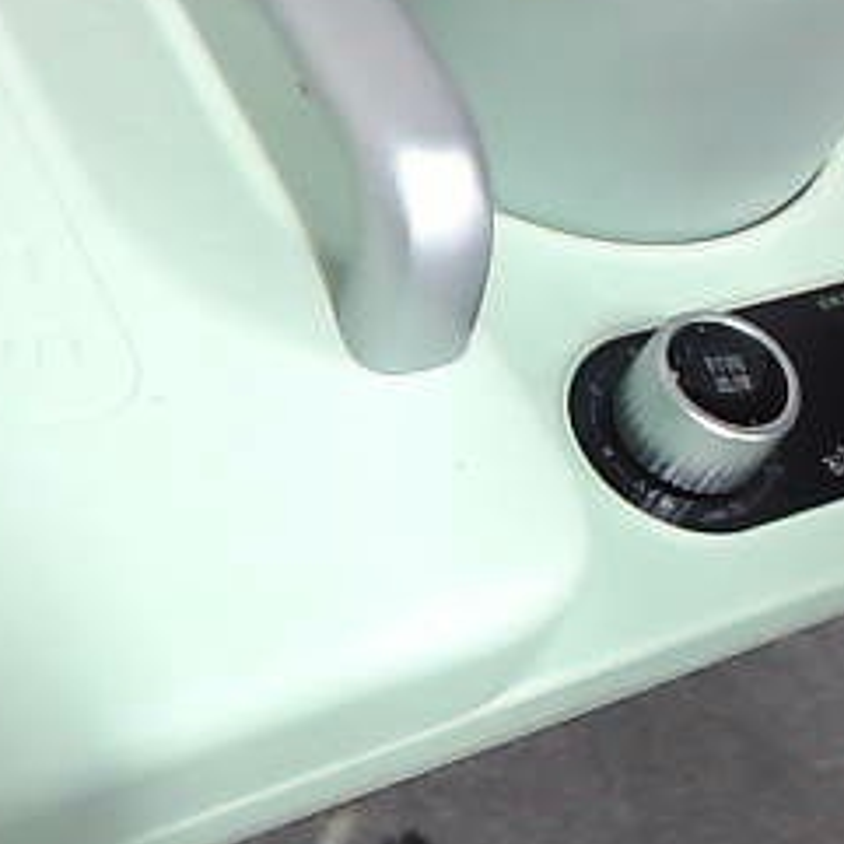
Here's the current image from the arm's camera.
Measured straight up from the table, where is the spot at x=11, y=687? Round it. 8 cm
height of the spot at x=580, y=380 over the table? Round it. 6 cm
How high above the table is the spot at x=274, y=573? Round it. 8 cm
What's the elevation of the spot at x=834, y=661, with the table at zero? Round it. 0 cm
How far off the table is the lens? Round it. 29 cm
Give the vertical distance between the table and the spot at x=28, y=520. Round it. 8 cm
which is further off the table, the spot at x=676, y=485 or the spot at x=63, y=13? The spot at x=63, y=13
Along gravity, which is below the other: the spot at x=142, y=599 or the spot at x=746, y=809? The spot at x=746, y=809
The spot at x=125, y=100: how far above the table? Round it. 9 cm
